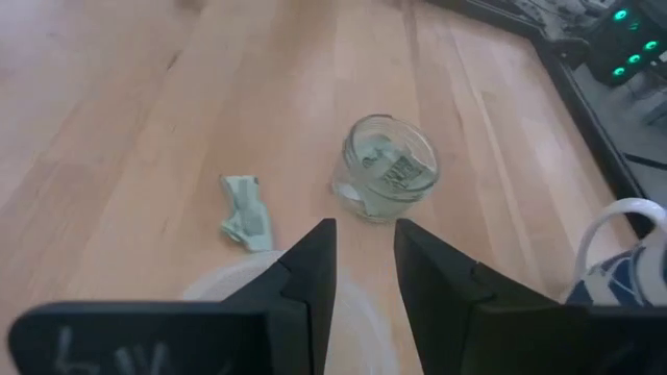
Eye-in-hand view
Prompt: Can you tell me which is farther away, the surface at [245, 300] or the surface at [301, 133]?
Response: the surface at [301, 133]

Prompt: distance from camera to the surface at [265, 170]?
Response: 25.9 centimeters

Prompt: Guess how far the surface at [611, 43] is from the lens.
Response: 298.3 centimeters

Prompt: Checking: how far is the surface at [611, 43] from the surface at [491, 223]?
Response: 377.6 centimeters

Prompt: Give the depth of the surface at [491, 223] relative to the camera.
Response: 30.3 centimeters

